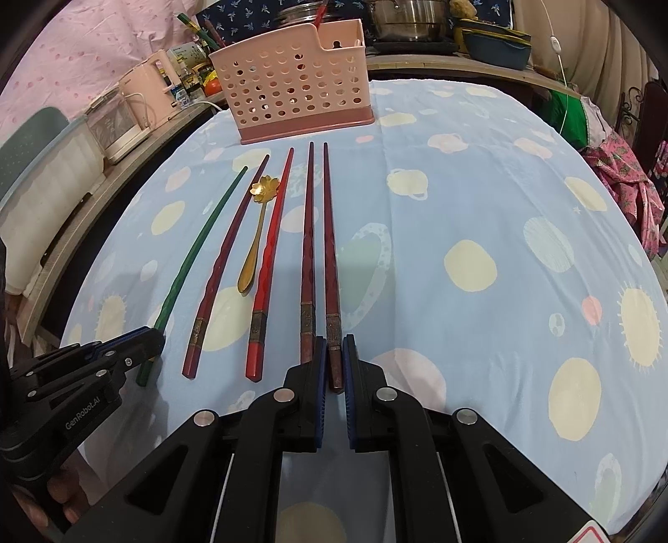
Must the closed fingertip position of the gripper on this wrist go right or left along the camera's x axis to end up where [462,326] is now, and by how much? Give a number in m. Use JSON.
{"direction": "right", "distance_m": 0.064}

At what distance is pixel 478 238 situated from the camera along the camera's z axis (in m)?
0.148

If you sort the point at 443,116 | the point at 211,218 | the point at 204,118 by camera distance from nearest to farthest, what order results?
the point at 211,218
the point at 443,116
the point at 204,118

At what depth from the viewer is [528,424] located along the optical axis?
0.276ft

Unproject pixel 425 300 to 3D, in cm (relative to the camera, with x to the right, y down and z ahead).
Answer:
(4.8, 1.1, 13.4)

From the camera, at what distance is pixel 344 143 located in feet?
0.808

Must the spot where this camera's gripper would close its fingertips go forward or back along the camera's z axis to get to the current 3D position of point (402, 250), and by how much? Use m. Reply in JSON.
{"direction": "forward", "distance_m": 0.025}

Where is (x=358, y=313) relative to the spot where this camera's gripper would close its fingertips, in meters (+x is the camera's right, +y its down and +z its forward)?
(0.011, -0.019, 0.009)

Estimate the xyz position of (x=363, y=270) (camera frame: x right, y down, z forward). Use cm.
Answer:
(1.7, -0.6, 15.2)

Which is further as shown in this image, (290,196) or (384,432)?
(290,196)

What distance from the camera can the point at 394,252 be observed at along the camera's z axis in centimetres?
15.5

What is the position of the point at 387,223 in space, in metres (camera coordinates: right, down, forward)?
(0.035, -0.038, 0.169)

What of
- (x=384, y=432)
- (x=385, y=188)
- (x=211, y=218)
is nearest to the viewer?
(x=384, y=432)

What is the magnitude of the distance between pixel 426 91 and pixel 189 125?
1.776 ft

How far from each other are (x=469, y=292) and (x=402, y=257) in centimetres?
4.5

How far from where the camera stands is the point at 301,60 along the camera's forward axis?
21.0cm

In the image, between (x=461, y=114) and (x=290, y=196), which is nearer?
(x=290, y=196)

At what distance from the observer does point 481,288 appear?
129 millimetres

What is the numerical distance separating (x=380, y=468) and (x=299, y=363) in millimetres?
67

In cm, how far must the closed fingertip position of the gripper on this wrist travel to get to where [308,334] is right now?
1.8

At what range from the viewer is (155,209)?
266 mm

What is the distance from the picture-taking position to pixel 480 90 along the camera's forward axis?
1.098 feet

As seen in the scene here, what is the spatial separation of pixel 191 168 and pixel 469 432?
39.9 centimetres

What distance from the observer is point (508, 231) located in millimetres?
146

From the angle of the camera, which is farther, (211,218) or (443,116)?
(443,116)

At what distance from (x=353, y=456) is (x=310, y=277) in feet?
0.338

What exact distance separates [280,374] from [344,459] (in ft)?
0.178
